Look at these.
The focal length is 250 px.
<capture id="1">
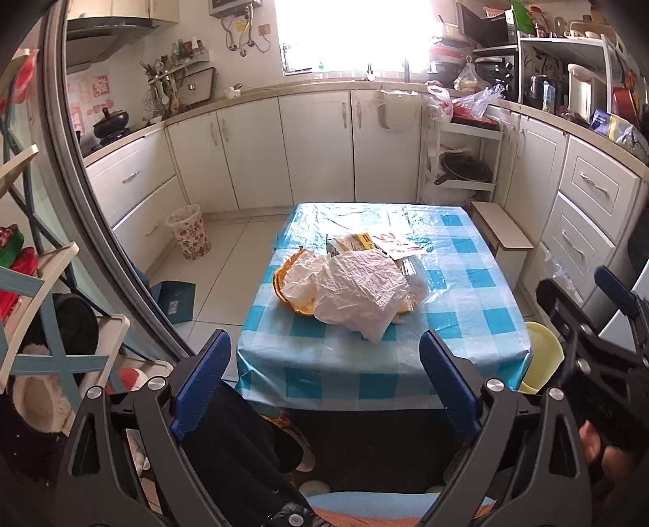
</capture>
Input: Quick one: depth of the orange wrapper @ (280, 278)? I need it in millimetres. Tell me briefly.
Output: About 443 millimetres.
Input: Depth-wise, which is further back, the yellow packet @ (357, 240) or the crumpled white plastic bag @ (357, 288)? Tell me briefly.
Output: The yellow packet, I'd say.
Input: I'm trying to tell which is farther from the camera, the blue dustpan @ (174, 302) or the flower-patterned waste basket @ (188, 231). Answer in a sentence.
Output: The flower-patterned waste basket, it's more distant.
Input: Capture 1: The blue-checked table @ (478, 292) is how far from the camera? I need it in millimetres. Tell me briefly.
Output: Looks like 412 millimetres.
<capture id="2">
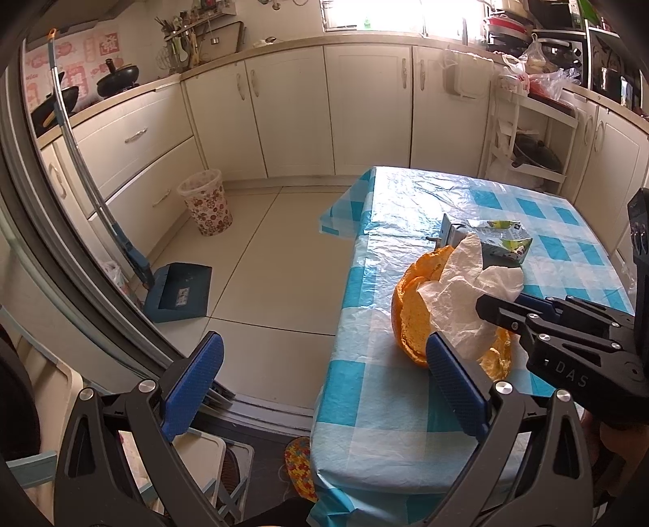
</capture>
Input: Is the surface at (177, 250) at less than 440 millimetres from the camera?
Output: No
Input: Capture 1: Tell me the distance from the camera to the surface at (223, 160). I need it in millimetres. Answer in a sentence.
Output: It's roughly 1321 millimetres from the lens.
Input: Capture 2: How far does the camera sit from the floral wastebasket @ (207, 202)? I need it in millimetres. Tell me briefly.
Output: Roughly 982 millimetres from the viewpoint.
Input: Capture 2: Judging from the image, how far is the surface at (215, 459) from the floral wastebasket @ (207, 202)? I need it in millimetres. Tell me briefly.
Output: About 953 millimetres apart.
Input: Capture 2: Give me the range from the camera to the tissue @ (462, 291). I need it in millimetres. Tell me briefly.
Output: 163 millimetres from the camera.
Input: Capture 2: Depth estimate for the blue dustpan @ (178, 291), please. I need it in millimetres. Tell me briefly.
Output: Estimated at 846 millimetres.
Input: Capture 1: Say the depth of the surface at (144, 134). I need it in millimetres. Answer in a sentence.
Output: The depth is 993 millimetres.
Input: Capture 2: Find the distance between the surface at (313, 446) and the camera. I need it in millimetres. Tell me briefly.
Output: 151 millimetres.
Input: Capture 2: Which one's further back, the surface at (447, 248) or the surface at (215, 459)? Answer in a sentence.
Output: The surface at (215, 459) is the farther one.
